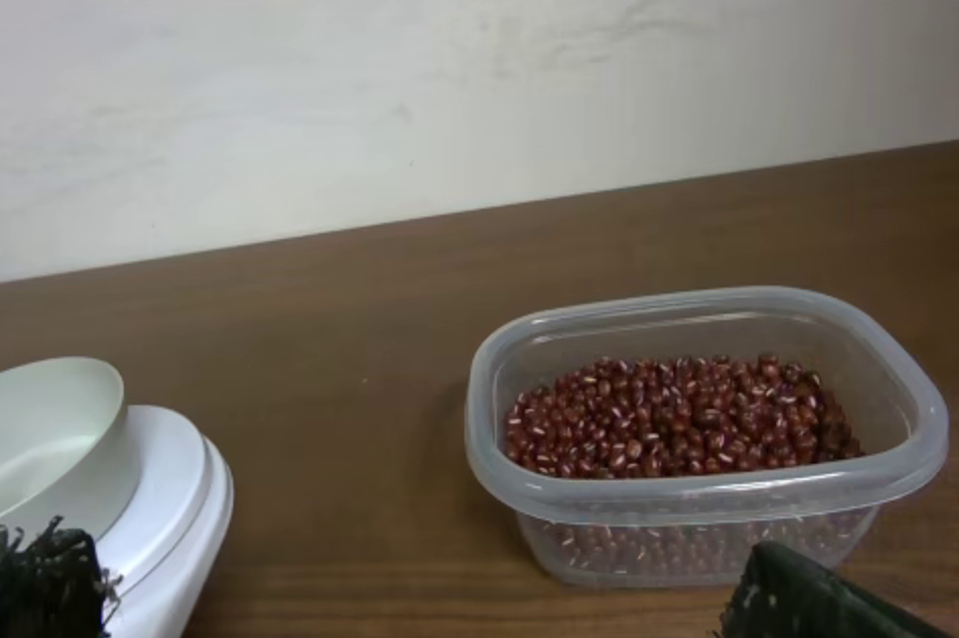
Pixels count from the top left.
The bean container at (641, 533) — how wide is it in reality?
around 15.6 centimeters

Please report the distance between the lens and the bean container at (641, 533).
around 22.6 centimeters

